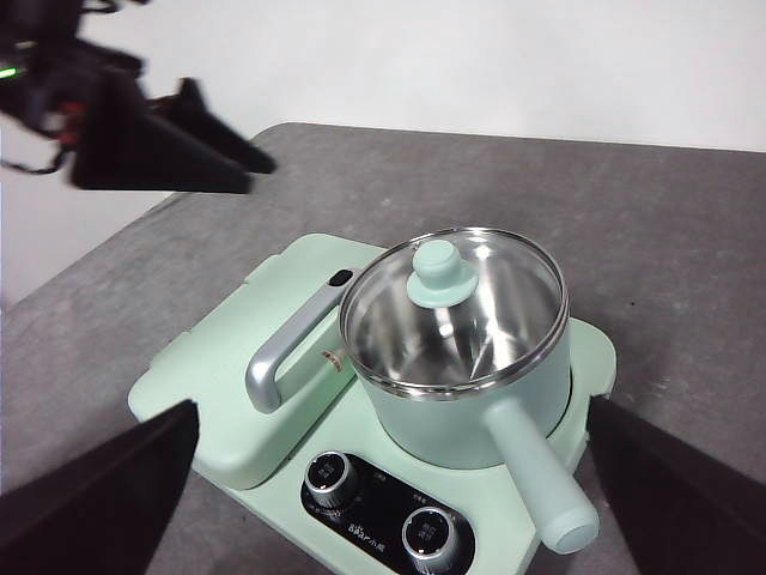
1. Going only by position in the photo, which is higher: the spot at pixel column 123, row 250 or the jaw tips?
In the photo, the spot at pixel column 123, row 250 appears higher than the jaw tips.
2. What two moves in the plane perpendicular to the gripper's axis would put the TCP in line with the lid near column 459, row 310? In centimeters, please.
To center the lid near column 459, row 310 on the tool axis, the gripper moves 4.5 cm to the right and 7.8 cm down.
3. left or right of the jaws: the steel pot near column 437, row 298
The steel pot near column 437, row 298? right.
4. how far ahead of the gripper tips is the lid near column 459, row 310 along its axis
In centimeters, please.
Something like 23.5 cm.
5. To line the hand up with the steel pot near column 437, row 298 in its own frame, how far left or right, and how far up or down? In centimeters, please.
Go 2.8 cm to the right and 6.1 cm down.
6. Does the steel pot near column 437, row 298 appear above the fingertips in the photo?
Yes.
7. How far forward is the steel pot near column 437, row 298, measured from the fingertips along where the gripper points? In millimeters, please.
216 mm in the pointing direction.
